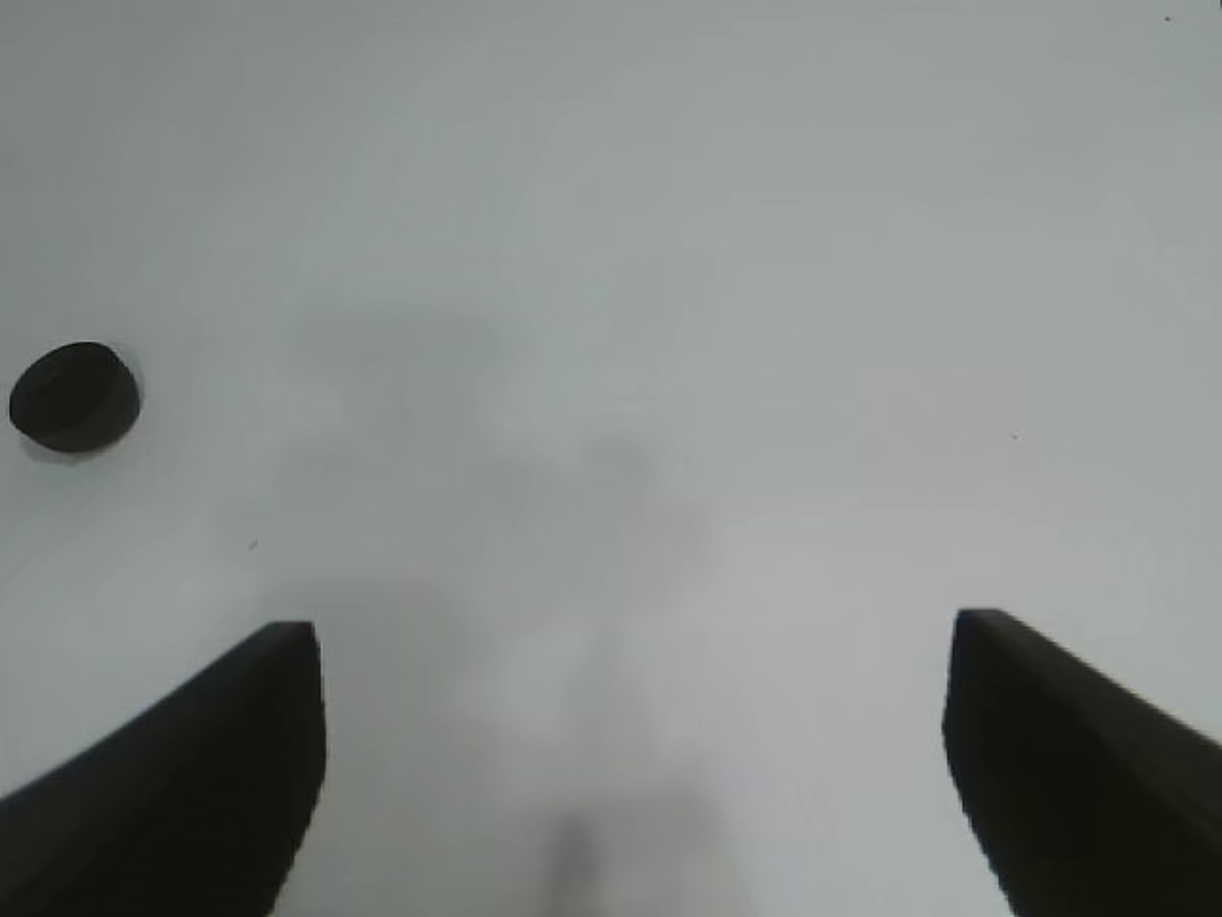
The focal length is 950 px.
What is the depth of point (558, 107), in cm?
48.7
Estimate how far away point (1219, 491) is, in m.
0.365
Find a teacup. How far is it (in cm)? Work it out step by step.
Position in the image: (71, 398)
Endpoints: (36, 361), (117, 442)
Size in pixels = √((117 - 36)² + (442 - 361)²) = 115 px
True size ≈ 4.6 cm
Distance = focal length · true size / size in pixels = 950 · 4.6 / 115 = 38.0 cm
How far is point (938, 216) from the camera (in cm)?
44.0
